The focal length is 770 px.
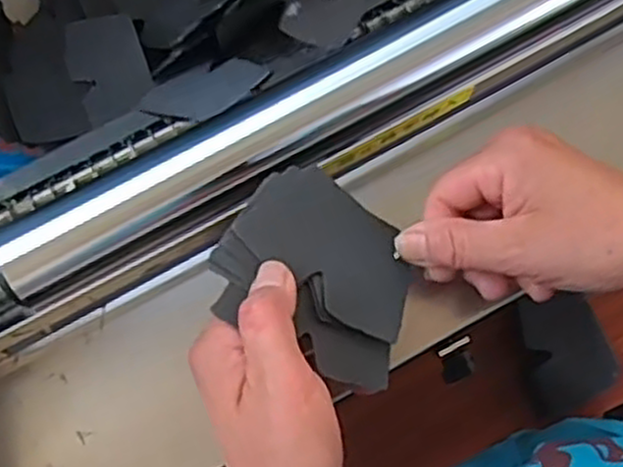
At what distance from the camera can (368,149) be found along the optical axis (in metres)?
0.384

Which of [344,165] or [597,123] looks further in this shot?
[597,123]

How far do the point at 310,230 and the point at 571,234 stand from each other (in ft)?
0.359

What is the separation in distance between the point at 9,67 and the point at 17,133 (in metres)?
0.047

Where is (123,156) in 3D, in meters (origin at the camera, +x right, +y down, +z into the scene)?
(-0.108, -0.044, 0.442)

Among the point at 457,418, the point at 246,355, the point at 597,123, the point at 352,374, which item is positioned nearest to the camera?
the point at 246,355

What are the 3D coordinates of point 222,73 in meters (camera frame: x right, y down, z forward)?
(-0.054, -0.097, 0.467)

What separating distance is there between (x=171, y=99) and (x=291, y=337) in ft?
0.724

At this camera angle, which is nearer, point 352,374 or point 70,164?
point 352,374

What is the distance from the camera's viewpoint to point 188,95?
1.521 feet

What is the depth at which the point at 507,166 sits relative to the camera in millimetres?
323

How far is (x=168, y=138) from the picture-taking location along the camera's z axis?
1.447ft

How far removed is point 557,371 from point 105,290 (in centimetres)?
32.9

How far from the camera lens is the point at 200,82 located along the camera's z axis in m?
0.468

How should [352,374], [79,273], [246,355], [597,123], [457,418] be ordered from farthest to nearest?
[457,418], [597,123], [79,273], [352,374], [246,355]

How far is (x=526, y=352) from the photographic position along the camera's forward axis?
0.551 m

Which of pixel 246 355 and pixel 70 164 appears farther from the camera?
pixel 70 164

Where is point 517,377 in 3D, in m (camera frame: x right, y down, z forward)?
(0.148, 0.103, 0.553)

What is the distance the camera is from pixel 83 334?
38.8 centimetres

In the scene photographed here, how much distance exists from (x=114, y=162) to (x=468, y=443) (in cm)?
31.5

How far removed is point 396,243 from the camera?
13.75 inches

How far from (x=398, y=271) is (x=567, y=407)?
26.5 cm

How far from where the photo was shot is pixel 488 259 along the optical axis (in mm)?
326
